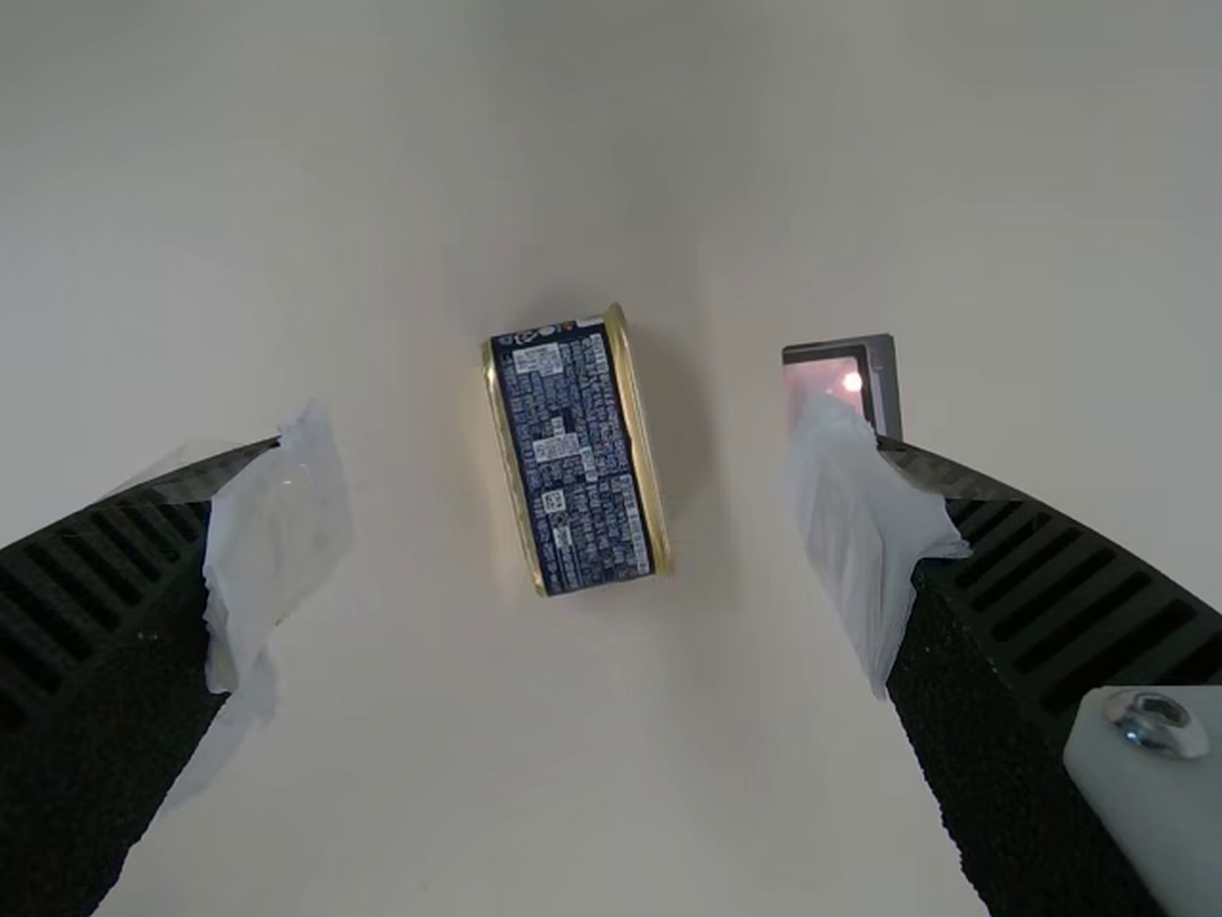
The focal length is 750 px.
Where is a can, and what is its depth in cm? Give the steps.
Position in the image: (562, 381)
Opposite edges: (550, 325), (602, 583)
Span in pixels = √((602 - 550)² + (583 - 325)²) = 263 px
Real span ≈ 9.0 cm
Distance = focal length × real span / span in pixels = 750 × 9.0 / 263 = 25.7 cm
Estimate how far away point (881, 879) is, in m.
0.337
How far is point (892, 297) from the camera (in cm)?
31.9
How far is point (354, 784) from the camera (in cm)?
29.9
